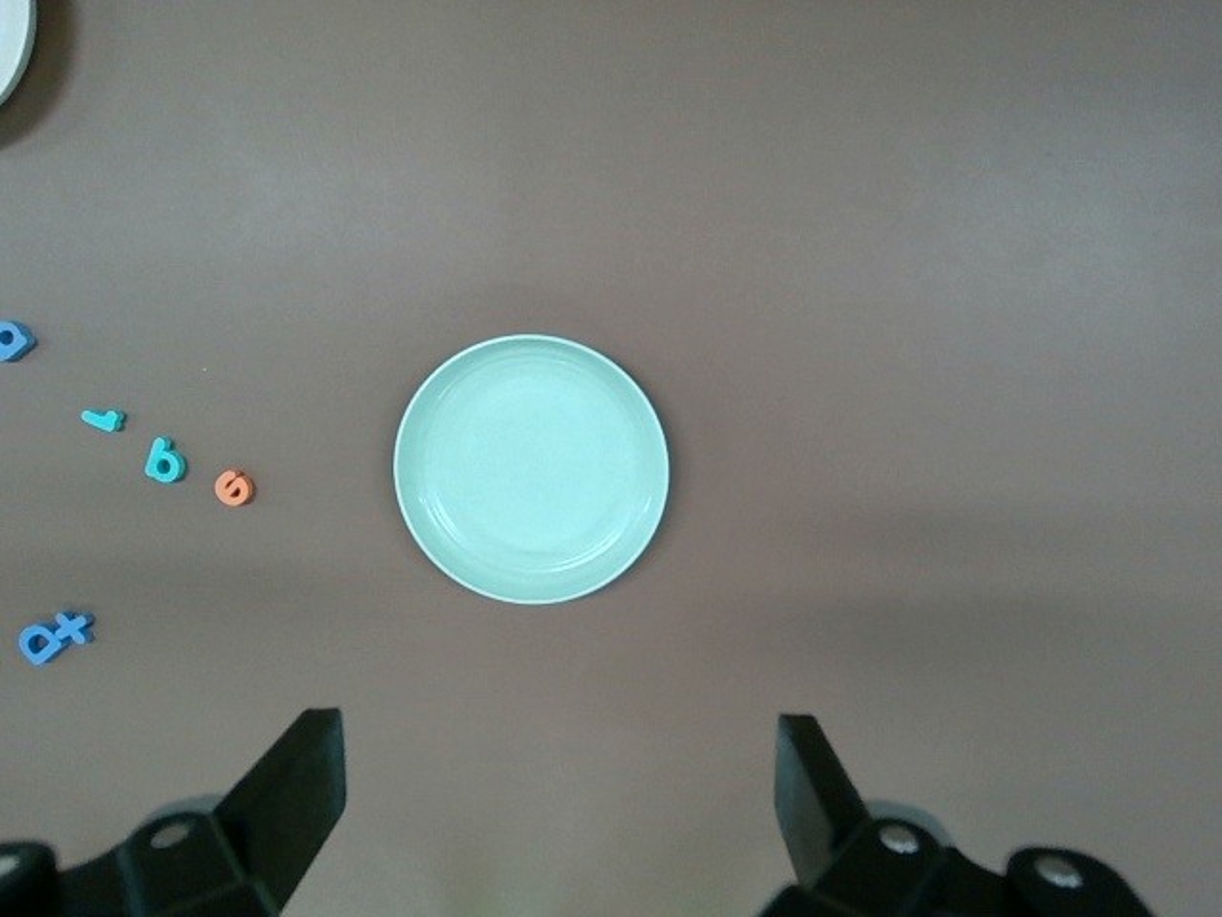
**is the green plate @ (531,467) over 0.37 meters wide
Write 1 for yes and 0 for no.**
0

**Could you estimate how far the green plate @ (531,467) is from the camera? Give it in metres. Roughly is fine.**
0.55

